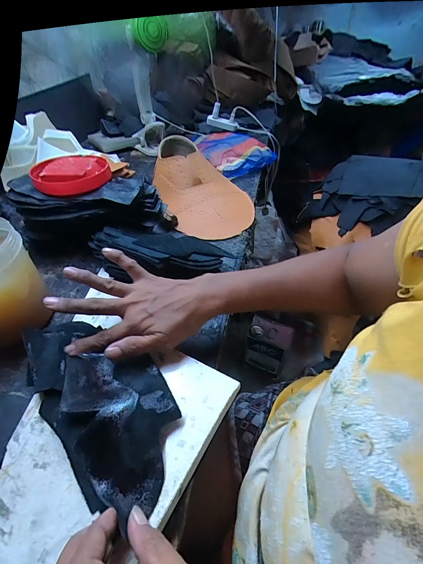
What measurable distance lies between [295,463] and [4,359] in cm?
35.3

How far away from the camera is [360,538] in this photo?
0.131m

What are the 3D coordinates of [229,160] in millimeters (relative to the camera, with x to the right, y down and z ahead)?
(47, -312, 705)

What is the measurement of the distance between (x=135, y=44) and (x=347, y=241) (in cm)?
75.2

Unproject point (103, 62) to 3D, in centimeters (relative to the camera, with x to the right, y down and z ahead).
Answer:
(-39.2, -79.6, 100.2)

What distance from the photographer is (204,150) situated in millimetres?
718

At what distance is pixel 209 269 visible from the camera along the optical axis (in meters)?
0.378

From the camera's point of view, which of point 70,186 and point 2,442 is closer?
point 2,442

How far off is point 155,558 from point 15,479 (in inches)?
5.79

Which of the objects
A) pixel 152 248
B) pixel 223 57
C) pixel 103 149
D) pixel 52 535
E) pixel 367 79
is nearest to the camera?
pixel 52 535

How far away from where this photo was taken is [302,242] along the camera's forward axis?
1058 mm

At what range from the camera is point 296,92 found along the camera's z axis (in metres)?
1.098

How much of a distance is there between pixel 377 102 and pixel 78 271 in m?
1.360

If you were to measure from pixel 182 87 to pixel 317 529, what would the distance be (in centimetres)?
106.2

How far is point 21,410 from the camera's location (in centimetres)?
30.0

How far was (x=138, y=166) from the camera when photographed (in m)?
0.751

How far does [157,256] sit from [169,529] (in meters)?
0.275

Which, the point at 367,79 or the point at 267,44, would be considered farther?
the point at 367,79

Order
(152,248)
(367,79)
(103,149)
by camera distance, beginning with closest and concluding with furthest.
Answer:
1. (152,248)
2. (103,149)
3. (367,79)

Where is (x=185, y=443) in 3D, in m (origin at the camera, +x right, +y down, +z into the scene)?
(-0.023, 0.146, 0.248)

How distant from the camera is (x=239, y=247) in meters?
0.488

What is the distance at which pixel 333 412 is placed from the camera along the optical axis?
16.7 centimetres

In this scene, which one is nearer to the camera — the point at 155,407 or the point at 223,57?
the point at 155,407
